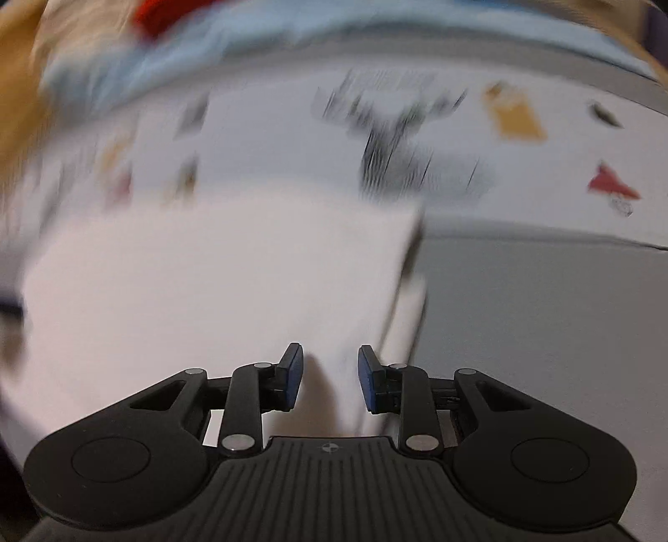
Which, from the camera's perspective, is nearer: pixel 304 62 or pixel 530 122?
pixel 530 122

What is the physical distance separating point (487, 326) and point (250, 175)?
27.1 cm

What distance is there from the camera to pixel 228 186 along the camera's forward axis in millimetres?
313

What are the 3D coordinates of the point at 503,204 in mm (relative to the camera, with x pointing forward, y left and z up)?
(243, -152, 68)

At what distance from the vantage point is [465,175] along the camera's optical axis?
0.264m

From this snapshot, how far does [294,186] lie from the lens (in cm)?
29.2

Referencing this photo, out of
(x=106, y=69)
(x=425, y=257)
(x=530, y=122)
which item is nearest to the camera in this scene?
(x=425, y=257)

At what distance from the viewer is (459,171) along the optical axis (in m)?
0.268

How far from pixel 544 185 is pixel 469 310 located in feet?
0.532

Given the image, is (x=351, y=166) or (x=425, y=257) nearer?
(x=425, y=257)

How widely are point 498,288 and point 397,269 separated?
0.079 metres

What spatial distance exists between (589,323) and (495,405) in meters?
0.187

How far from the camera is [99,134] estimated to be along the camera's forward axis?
52.3 centimetres

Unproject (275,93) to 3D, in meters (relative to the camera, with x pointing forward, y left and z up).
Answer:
(0.399, 0.085, 0.277)

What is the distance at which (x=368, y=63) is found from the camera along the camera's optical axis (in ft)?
1.315

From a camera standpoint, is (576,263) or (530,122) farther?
(530,122)

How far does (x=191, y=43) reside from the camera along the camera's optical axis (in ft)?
1.810

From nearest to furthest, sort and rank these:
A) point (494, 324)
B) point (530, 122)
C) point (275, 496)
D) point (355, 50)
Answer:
point (275, 496) → point (494, 324) → point (530, 122) → point (355, 50)

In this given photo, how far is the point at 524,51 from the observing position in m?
0.384

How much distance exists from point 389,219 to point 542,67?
0.460 metres

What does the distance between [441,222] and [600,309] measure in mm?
158

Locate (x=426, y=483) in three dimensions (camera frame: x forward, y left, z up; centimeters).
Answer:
(4.6, -1.7, -3.6)

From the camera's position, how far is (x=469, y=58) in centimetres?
37.8
